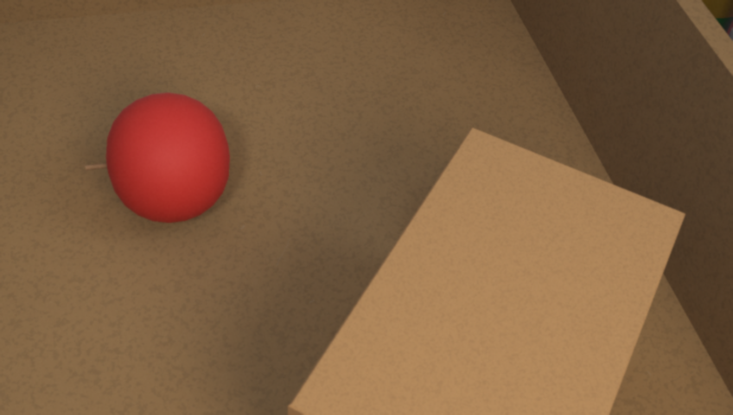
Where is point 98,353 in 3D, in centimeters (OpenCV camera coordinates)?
(-12.0, 6.5, 41.5)

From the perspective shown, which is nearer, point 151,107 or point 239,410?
point 239,410

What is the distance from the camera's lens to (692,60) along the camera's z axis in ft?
1.381

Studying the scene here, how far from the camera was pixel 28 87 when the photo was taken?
52.4cm

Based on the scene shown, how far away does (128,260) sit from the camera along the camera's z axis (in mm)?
450

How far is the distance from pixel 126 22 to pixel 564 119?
273 millimetres

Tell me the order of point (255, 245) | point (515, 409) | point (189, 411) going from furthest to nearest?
1. point (255, 245)
2. point (189, 411)
3. point (515, 409)

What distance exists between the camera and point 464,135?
526 mm

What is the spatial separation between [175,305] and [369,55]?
0.212 meters

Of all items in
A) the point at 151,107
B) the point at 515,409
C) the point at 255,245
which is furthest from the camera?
the point at 255,245

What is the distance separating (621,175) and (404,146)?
0.389 feet

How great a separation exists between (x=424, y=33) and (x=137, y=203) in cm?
23.6

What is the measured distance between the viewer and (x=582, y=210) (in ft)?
1.180

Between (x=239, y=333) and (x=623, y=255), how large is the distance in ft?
0.590

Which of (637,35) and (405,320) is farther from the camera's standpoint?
(637,35)

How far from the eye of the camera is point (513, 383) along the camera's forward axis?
0.306 meters

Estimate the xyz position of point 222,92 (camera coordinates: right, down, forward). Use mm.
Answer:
(-83, -66, 534)

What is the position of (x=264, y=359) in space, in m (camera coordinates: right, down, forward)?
(-0.047, 0.069, 0.419)

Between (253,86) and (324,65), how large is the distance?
1.83 inches

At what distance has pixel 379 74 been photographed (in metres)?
0.555

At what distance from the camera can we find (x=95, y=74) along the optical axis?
536 millimetres

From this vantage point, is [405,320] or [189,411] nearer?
[405,320]

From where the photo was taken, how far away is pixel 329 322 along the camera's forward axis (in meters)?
0.435
